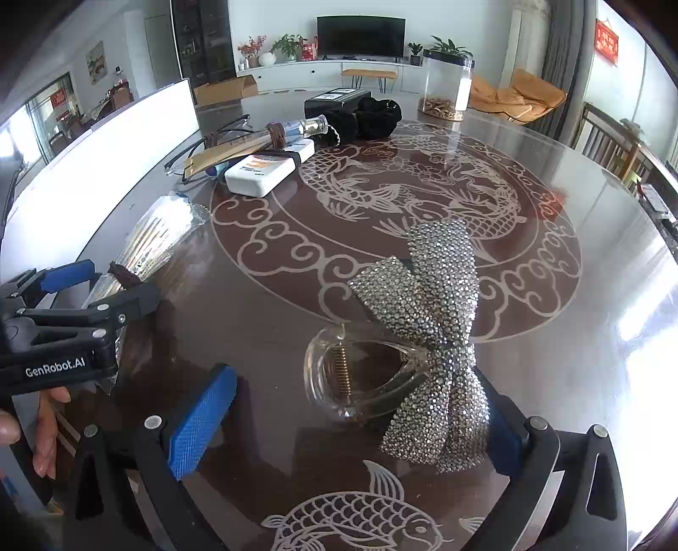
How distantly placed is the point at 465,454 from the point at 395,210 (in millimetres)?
160

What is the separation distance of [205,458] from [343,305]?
0.104 m

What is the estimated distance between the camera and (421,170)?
21.9 centimetres

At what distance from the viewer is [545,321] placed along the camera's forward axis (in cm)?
12.8

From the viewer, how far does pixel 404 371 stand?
0.108m

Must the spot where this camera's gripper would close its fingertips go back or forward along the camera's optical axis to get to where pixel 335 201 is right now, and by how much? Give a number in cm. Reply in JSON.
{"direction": "forward", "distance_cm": 5.8}

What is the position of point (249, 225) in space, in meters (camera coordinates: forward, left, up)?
(0.174, 0.067, 0.047)

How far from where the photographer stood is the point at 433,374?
0.081 meters

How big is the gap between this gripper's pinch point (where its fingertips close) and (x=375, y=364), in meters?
0.018

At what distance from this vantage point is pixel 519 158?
0.267m

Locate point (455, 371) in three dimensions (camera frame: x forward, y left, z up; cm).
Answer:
(8.0, -3.8, -2.7)

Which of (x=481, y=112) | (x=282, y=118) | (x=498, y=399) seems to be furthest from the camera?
(x=481, y=112)

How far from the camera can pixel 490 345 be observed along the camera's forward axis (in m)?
0.121

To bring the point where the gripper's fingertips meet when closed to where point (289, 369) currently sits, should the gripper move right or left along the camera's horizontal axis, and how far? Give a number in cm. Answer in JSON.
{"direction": "left", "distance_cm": 2.6}

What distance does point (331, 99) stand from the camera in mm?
268

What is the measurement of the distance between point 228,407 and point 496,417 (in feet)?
0.350

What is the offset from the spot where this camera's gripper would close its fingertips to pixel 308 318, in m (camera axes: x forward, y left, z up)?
(0.003, 0.019, 0.023)

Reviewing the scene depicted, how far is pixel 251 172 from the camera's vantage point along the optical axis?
186mm

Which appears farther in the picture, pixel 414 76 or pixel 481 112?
pixel 414 76

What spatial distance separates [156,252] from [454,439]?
7.33 inches

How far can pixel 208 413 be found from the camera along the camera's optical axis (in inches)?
3.19

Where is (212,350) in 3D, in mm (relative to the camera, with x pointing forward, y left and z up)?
(121, 67, -30)

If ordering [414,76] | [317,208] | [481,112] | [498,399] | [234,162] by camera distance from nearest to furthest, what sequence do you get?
1. [498,399]
2. [317,208]
3. [234,162]
4. [481,112]
5. [414,76]

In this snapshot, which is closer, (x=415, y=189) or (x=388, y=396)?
(x=388, y=396)

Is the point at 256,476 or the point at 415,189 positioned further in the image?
the point at 415,189

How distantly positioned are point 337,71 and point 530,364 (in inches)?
112.28

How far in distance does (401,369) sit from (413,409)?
32 mm
